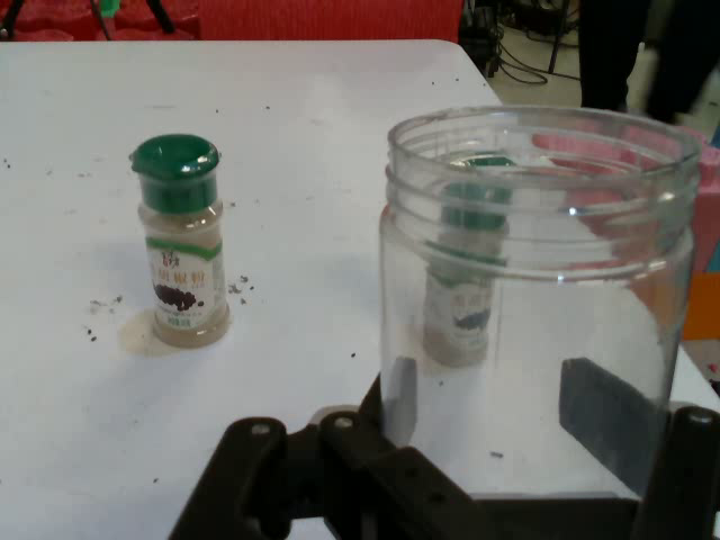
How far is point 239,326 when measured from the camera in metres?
0.36

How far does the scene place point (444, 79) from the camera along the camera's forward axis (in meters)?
0.65

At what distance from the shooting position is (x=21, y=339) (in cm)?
35.0

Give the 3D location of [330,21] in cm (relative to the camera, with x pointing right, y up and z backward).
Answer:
(-3.4, 28.0, -76.8)

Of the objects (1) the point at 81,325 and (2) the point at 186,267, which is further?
(1) the point at 81,325

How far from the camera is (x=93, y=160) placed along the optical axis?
19.80 inches

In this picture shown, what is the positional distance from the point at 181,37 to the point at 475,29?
4.469ft

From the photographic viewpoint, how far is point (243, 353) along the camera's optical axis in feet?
1.14

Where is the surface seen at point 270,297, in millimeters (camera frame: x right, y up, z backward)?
(-51, -15, -383)

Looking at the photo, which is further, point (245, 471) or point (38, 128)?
point (38, 128)

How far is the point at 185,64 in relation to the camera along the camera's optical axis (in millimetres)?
661

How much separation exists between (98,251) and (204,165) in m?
0.15

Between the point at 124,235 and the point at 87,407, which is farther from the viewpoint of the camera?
the point at 124,235

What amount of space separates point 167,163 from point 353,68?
0.41 meters

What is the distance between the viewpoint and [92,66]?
2.116 feet

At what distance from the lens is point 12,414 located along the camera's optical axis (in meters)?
0.31

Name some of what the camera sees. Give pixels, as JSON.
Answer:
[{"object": "jar", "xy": [540, 225]}]
